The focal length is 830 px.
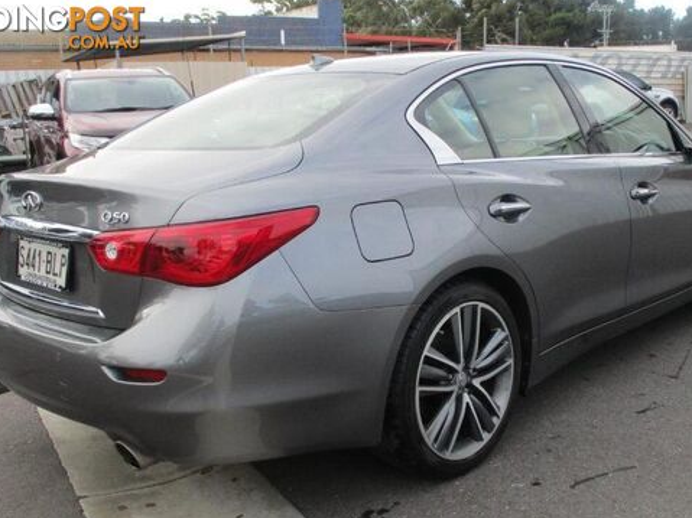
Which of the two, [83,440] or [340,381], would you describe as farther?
[83,440]

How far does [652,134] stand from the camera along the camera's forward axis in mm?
4043

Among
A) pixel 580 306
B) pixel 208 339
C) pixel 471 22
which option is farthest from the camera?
pixel 471 22

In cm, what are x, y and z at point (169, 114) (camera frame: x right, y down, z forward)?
(-77, -63, 365)

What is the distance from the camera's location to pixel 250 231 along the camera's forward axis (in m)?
2.39

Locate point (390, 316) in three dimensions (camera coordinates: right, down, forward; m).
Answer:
(0.14, 0.18, 2.58)

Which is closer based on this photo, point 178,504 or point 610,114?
point 178,504

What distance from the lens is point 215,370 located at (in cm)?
234

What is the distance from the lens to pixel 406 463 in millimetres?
2839

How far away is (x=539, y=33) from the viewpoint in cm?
6622

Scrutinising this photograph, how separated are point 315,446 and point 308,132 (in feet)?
3.48

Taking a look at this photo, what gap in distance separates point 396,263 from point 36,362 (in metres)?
1.16

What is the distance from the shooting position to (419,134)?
2.97m

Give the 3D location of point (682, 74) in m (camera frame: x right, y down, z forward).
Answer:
(8.42, -4.63, 20.33)

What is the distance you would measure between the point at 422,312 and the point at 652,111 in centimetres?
209

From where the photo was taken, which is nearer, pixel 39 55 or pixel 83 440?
pixel 83 440

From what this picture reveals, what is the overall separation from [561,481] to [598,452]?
282mm

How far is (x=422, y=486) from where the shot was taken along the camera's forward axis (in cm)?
290

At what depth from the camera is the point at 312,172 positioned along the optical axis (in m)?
2.63

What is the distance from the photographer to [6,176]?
3178 mm

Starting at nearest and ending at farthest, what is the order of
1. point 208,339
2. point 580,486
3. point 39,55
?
point 208,339
point 580,486
point 39,55

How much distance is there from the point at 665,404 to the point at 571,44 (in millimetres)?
68694

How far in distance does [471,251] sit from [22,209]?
154 centimetres
